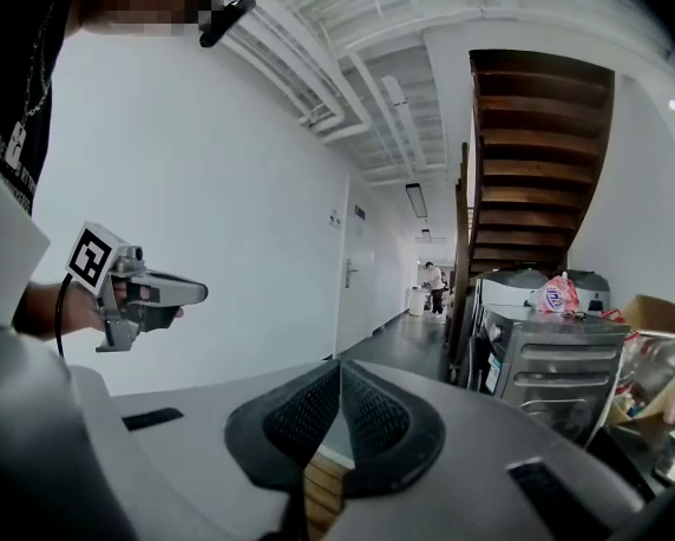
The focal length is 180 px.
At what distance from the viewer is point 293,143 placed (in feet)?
4.081

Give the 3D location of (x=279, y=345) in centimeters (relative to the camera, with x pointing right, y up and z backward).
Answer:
(-43.8, -56.0, -123.4)

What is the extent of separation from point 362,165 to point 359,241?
3.480 ft

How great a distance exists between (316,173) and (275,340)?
146.1 centimetres

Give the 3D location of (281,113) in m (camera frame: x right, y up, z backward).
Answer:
(-0.441, 1.231, -1.106)

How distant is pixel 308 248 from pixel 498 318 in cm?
133.4

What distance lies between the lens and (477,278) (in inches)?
49.43

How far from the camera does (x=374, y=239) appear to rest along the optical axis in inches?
107.12

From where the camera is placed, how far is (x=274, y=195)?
1.156 m

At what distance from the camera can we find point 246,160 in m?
0.948

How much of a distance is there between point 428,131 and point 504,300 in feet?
6.082

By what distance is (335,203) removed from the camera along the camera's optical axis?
1789mm

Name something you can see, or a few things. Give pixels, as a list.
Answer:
- brown staircase [541, 125]
- grey metal-fronted machine [562, 371]
- person [433, 285]

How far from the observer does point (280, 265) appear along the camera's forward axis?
1.239m

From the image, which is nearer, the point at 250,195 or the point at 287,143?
the point at 250,195

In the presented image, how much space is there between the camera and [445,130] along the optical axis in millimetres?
1268

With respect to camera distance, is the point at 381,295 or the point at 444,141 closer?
the point at 444,141

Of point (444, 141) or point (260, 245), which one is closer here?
point (260, 245)
